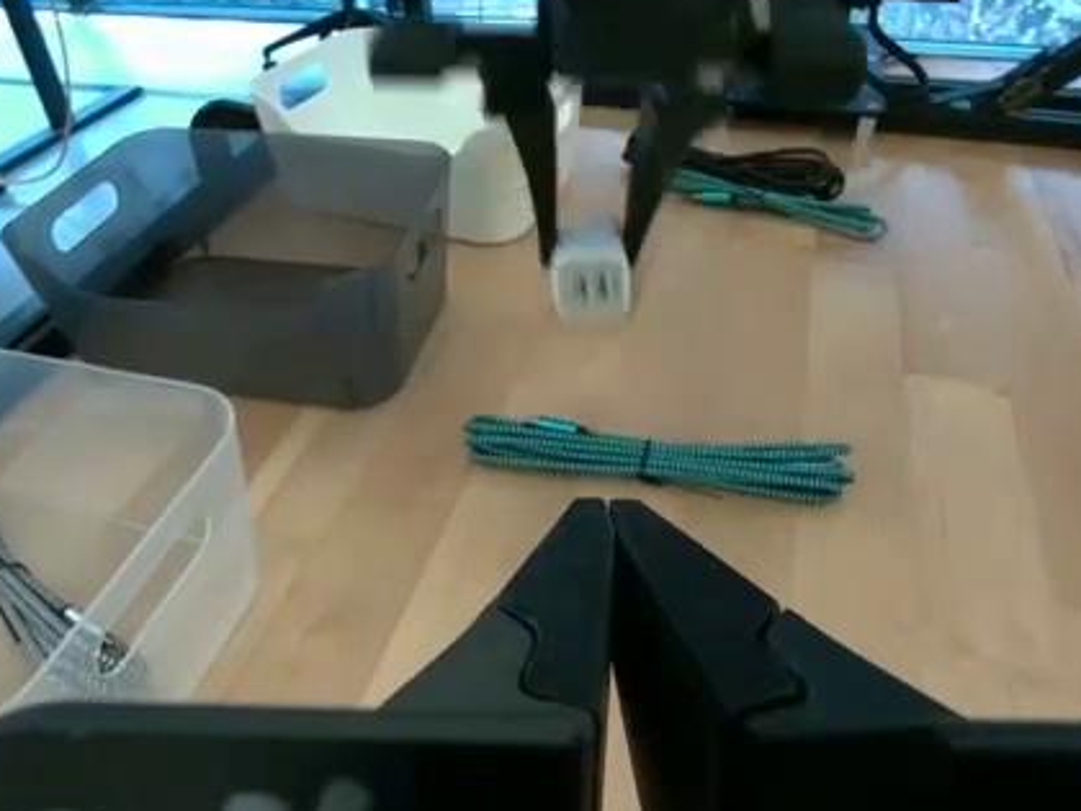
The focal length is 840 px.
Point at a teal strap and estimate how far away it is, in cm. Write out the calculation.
Pixel: (791, 472)
Edges: (468, 442), (850, 476)
Size in the image = √((850 − 468)² + (476 − 442)²) = 384 px
Physical size ≈ 16.5 cm
Distance from the camera = focal length × physical size / size in the image = 840 × 16.5 / 384 = 36.1 cm
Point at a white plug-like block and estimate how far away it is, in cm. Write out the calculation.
Pixel: (590, 276)
Edges: (587, 229), (595, 319)
Size in the image = √((595 − 587)² + (319 − 229)²) = 90 px
Physical size ≈ 3.8 cm
Distance from the camera = focal length × physical size / size in the image = 840 × 3.8 / 90 = 35.5 cm
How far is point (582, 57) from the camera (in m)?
0.264
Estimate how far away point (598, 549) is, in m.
0.087
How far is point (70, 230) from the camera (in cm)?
43.9
